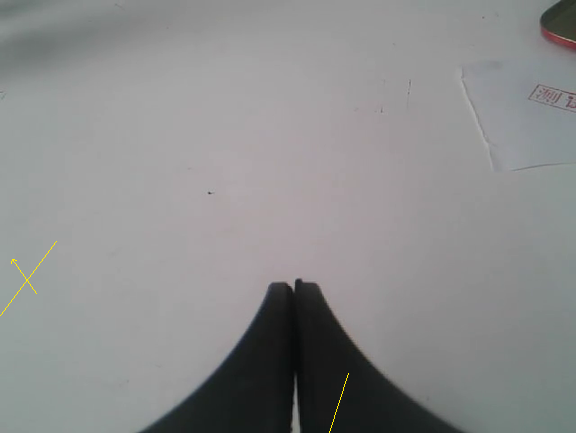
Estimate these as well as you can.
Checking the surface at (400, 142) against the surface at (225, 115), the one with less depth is the surface at (400, 142).
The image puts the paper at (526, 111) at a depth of 0.349 m.
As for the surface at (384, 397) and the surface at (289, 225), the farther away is the surface at (289, 225).
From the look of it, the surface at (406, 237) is 0.282 m from the camera.
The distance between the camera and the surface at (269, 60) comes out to 0.451 m.
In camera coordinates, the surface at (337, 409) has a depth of 0.064 m.
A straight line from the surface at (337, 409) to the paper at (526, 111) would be 0.351 m long.
